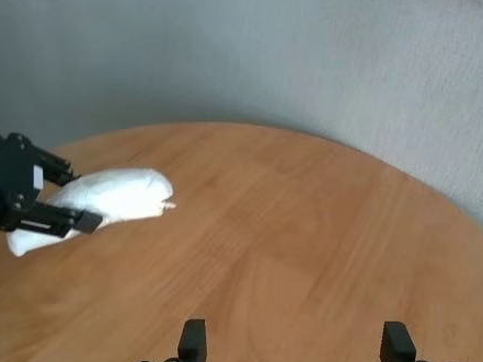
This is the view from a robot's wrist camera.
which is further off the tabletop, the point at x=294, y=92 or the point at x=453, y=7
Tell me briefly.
The point at x=453, y=7 is higher.
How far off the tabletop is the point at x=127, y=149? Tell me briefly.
Its height is 0.0 centimeters.
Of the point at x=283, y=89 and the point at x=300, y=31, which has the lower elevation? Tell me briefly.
The point at x=283, y=89 is lower.
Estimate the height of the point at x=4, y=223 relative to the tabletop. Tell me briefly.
It's 7.7 centimeters up.
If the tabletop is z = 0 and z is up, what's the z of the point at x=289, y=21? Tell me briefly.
It's 12.8 centimeters up.
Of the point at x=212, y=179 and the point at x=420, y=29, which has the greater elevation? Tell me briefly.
The point at x=420, y=29 is higher.
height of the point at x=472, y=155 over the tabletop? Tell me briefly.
Its height is 6.0 centimeters.
